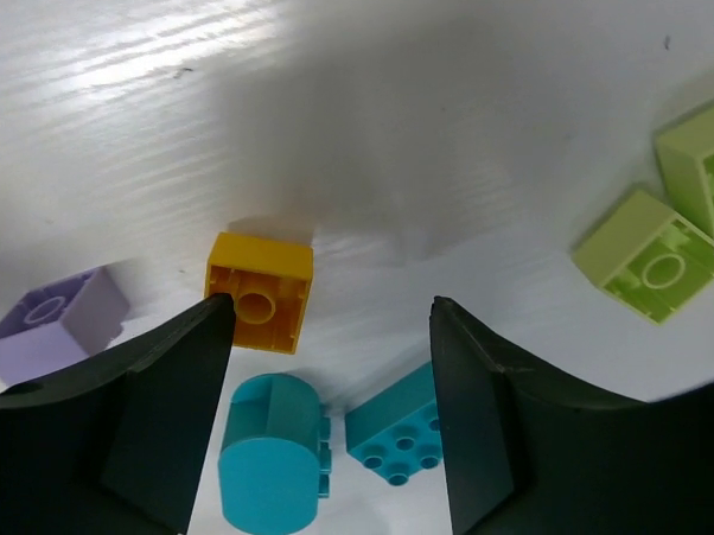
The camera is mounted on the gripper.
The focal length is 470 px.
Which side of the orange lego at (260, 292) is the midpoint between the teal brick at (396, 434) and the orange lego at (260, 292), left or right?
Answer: Right.
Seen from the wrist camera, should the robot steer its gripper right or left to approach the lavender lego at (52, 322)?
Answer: Left.
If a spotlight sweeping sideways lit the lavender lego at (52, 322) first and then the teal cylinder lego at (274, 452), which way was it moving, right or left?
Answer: Right.
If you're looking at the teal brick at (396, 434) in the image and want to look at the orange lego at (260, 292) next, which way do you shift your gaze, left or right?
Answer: Left.
